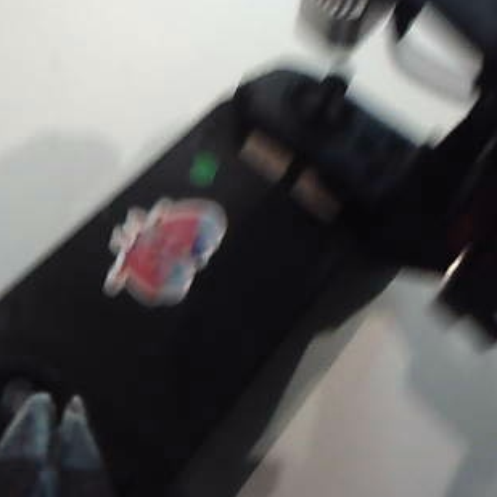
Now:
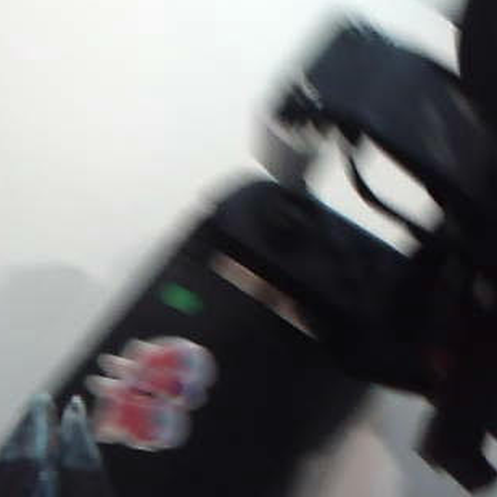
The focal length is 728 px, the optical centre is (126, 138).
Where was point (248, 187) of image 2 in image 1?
[279, 71]
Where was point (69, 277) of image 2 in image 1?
[89, 145]
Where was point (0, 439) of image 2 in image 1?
[13, 287]
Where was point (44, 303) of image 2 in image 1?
[62, 167]
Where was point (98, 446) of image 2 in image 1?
[108, 294]
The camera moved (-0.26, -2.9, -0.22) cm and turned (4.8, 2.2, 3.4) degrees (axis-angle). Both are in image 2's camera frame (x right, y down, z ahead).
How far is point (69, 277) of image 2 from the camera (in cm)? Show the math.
In image 1: (89, 145)
Lens distortion: small
Without the rotation = (89, 145) rotated by (-4.8, -2.2, -3.4) degrees = (63, 209)
Shift in y = 209 - 277 = -68 px
Pixels from centre = 209 - 138 = 71 px
Depth = (focal length * move down - pixels from centre * move ahead) / shift = (728 * (-2.9) - 71 * (-0.22)) / (-68) = (-2111.2 - (-15.62)) / (-68) = -2095.58 / (-68) = 30.8 cm
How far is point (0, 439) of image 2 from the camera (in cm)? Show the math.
In image 1: (13, 287)
Lens distortion: small
Without the rotation = (13, 287) rotated by (-4.8, -2.2, -3.4) degrees = (-7, 361)
Shift in y = 361 - 439 = -78 px
Pixels from centre = 361 - 138 = 223 px
Depth = (focal length * move down - pixels from centre * move ahead) / shift = (728 * (-2.9) - 223 * (-0.22)) / (-78) = (-2111.2 - (-49.06)) / (-78) = -2062.14 / (-78) = 26.4 cm
